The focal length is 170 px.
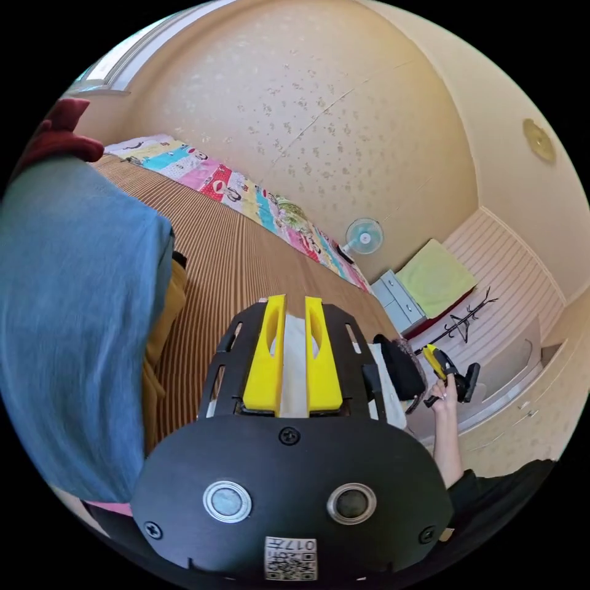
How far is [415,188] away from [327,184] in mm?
1227

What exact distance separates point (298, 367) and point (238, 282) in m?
0.297

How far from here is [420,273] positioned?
2.367 metres

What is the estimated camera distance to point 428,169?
4.666 ft

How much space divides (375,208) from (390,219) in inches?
12.81

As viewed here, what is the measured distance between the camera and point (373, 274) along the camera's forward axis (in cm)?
267.7

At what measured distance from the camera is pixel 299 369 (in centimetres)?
43.6

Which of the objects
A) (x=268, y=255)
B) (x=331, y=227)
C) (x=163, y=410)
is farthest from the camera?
(x=331, y=227)

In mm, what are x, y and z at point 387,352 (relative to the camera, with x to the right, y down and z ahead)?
(473, 271, 815)

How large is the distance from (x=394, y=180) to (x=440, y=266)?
1.515 metres

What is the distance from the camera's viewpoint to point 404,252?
96.23 inches

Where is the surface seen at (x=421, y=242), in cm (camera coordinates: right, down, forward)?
(205.5, -96.3, 234.4)

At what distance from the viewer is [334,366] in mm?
75

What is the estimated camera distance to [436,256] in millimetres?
2195

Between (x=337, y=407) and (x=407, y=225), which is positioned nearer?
(x=337, y=407)

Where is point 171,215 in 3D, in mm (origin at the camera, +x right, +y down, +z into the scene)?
(-423, -287, 451)

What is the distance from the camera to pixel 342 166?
4.571 ft

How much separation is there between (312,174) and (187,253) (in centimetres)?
155.8

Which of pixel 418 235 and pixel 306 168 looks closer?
pixel 306 168

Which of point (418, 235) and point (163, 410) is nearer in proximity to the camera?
point (163, 410)

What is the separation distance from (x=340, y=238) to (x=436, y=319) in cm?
201.7

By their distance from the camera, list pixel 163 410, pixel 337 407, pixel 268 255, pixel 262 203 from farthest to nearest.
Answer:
pixel 262 203 → pixel 268 255 → pixel 163 410 → pixel 337 407

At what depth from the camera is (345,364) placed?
0.076m
